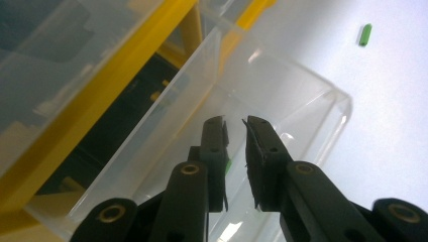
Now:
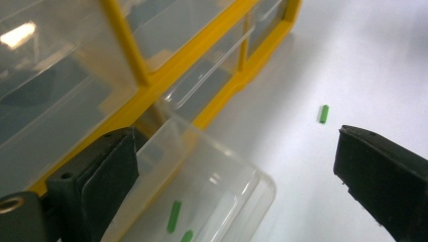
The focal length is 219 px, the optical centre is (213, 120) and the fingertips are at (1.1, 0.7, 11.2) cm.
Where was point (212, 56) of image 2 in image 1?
out of view
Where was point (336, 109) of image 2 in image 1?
[379, 29]
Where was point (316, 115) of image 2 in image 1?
[356, 37]
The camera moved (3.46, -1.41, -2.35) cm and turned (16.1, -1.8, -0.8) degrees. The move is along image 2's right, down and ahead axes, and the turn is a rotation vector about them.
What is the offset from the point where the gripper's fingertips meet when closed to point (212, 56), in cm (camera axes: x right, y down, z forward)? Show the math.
Same point in image 1: out of view, so can't triangulate
Depth by eye ~ 17.1 cm
Right of the camera = (x - centre x) * depth / focal length = (212 - 213) * 17.1 / 219 = -0.1 cm
Down from the camera = (y - centre y) * depth / focal length = (56 - 120) * 17.1 / 219 = -5.0 cm
Offset = (right, down, depth) - fingertips = (-0.1, -5.0, 17.1) - (1.1, 0.7, 11.2) = (-1.2, -5.7, 5.9) cm
If I closed now, would that point be between the fingertips? no
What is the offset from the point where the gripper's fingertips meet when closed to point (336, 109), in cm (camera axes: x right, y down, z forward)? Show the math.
Same point in image 1: (379, 29)
Lens distortion: small
With the camera's turn undone = (379, 29) rotated by (-16.1, 1.8, 0.8) degrees = (379, 96)
Disparity in x = 379 - 336 = 43 px
Pixels from centre = 379 - 213 = 166 px
Depth = (focal length * move right - pixels from centre * move ahead) / disparity = (219 * 3.46 - 166 * (-2.35)) / 43 = (757.74 - (-390.1)) / 43 = 1147.84 / 43 = 26.7 cm
Right of the camera ~ 15.2 cm
Down from the camera ~ -1.4 cm
Offset = (right, down, depth) - fingertips = (15.2, -1.4, 26.7) - (1.1, 0.7, 11.2) = (14.1, -2.1, 15.5) cm
If I closed now, would that point be between the fingertips? no
